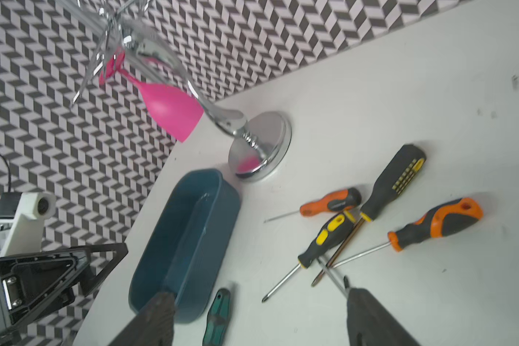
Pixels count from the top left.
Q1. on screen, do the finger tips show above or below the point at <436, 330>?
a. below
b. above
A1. b

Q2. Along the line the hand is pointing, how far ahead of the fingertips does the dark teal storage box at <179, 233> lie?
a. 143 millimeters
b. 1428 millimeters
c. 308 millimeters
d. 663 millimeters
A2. c

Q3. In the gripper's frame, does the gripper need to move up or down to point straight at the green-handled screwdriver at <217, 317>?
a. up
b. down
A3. b

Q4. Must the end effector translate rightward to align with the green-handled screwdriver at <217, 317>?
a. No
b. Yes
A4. a

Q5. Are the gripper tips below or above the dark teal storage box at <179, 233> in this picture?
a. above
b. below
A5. b

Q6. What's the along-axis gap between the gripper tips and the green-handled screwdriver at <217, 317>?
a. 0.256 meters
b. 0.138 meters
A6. b

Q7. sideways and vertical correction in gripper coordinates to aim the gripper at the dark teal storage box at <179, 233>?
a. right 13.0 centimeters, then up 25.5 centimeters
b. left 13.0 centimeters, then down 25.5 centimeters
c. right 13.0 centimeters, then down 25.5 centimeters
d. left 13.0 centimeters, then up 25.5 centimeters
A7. b

